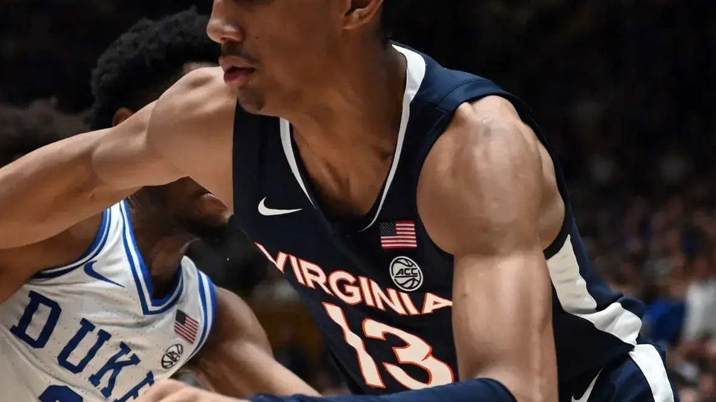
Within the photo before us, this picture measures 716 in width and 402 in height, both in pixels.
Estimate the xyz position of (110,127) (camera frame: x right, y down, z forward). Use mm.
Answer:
(-527, -156, 3331)

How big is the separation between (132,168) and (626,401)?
1019 millimetres

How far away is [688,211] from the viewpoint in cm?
1701

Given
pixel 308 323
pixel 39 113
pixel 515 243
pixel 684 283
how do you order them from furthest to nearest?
pixel 308 323
pixel 684 283
pixel 39 113
pixel 515 243

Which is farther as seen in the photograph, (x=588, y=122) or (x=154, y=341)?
(x=588, y=122)

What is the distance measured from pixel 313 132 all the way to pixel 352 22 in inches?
8.2

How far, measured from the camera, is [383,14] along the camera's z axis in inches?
106

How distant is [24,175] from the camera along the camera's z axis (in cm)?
304

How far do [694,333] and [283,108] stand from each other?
1088cm

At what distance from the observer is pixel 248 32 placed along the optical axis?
253 centimetres

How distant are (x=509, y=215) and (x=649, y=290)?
1193 centimetres

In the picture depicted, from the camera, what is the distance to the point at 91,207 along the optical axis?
308cm

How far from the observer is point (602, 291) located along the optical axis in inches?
110

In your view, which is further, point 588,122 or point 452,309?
point 588,122

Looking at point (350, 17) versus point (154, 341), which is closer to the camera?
point (350, 17)

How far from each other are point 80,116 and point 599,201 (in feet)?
50.4

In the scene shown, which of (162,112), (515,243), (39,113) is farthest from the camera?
(39,113)

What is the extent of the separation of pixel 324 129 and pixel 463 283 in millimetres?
442

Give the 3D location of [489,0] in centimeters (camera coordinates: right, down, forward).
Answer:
(188, -287, 2274)

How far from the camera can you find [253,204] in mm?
2826

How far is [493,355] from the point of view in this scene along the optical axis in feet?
7.46

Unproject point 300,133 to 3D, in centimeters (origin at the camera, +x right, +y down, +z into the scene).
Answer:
(-10, -12, 273)

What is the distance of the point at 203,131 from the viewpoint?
9.51 feet
